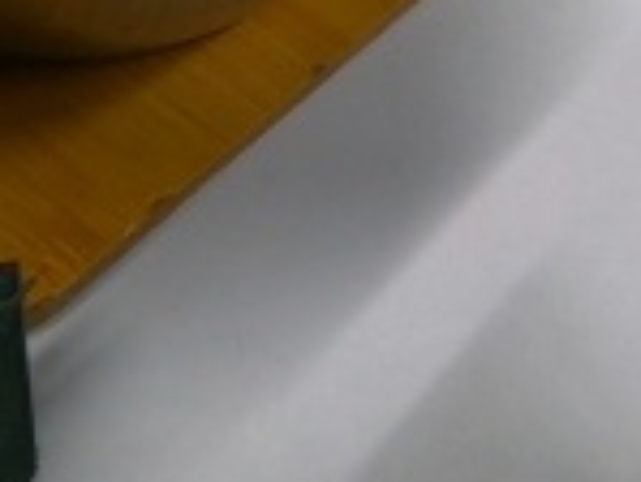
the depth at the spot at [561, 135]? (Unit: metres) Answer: 0.140 metres
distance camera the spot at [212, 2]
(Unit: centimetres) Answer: 11.2 centimetres
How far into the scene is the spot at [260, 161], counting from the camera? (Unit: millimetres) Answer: 127 millimetres
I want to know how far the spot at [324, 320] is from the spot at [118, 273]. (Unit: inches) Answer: 1.0 inches
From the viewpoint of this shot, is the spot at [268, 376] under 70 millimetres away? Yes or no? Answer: no
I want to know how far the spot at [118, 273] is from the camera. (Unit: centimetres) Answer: 11.4 centimetres
